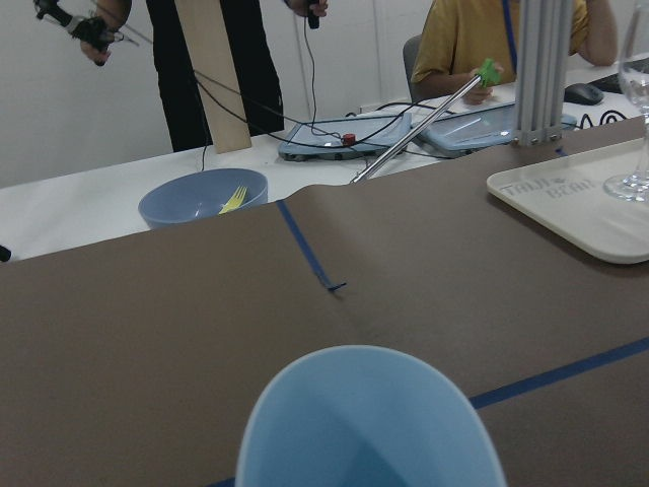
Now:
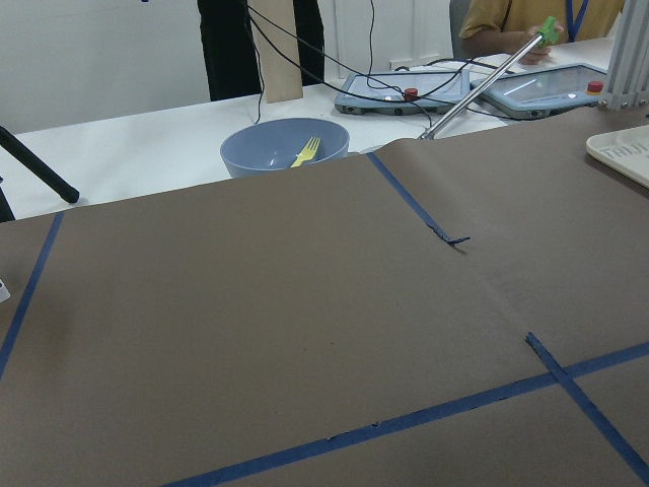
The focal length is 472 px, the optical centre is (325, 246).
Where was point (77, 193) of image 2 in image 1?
[9, 252]
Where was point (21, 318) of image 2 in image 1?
out of view
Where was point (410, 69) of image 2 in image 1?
[357, 115]
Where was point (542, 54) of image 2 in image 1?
[485, 94]
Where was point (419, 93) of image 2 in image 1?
[357, 138]
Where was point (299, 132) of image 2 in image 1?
[226, 182]
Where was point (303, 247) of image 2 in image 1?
[186, 299]
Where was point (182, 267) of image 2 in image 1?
[59, 326]
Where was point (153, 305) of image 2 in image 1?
[18, 368]
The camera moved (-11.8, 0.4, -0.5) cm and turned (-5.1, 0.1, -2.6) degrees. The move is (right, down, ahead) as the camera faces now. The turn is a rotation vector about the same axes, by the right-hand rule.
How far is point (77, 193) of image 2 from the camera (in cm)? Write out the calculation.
Same point in image 1: (9, 252)
Lens distortion: small
With the camera's turn undone = (9, 252) rotated by (5.1, -0.1, 2.6) degrees = (7, 195)
Parallax in x = 7 - 77 = -70 px
Pixels from centre = 7 - 325 = -318 px
Depth = (focal length × move right - pixels from centre × move ahead) / parallax = (472 × (-11.8) - (-318) × (-0.5)) / (-70) = (-5569.6 - 159) / (-70) = -5728.6 / (-70) = 81.8 cm
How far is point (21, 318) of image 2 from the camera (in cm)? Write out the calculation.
Same point in image 1: out of view, so can't triangulate
Depth by eye ≈ 42.1 cm
